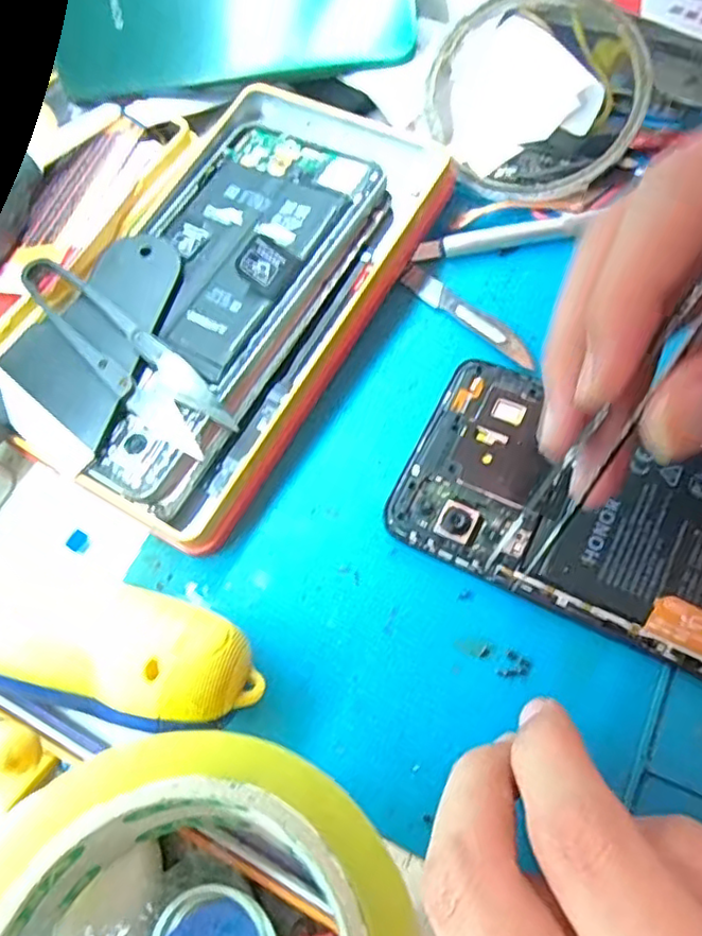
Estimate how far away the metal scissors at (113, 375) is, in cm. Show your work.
Edges: (25, 266), (234, 432)
Real size across the line of sight ≈ 9.3 cm
Size in pixels = √((234 − 25)² + (432 − 266)²) = 267 px
Focal length ≈ 670 px
Distance = focal length × real size / size in pixels = 670 × 9.3 / 267 = 23.3 cm
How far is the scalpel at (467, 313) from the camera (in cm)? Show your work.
Edges: (404, 273), (534, 364)
Real size across the line of sight ≈ 5.8 cm
Size in pixels = √((534 − 404)² + (364 − 273)²) = 159 px
Distance = focal length × real size / size in pixels = 670 × 5.8 / 159 = 24.4 cm
